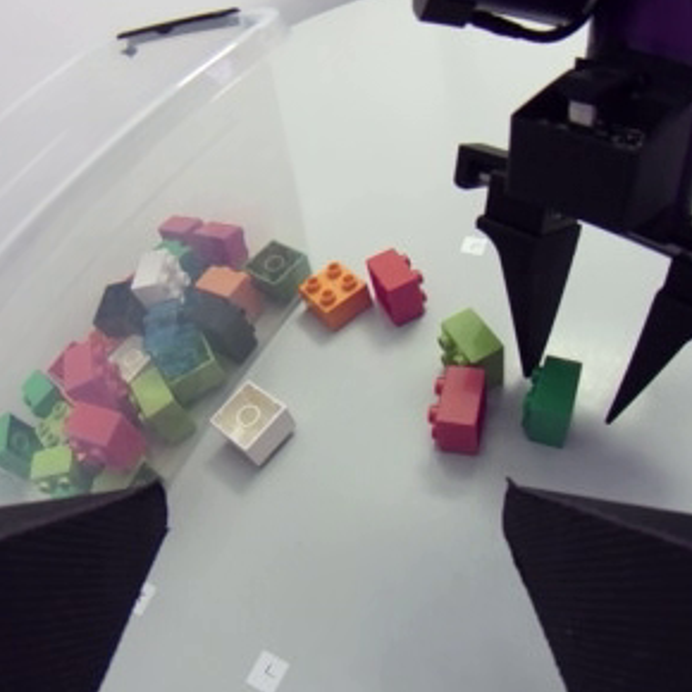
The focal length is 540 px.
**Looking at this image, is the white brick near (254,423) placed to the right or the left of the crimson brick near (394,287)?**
left

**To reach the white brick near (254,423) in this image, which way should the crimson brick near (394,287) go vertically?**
down

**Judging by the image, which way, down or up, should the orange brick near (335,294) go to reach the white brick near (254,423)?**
down

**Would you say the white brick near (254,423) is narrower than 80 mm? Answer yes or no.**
Yes.

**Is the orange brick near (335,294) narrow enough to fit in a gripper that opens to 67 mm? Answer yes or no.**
Yes.

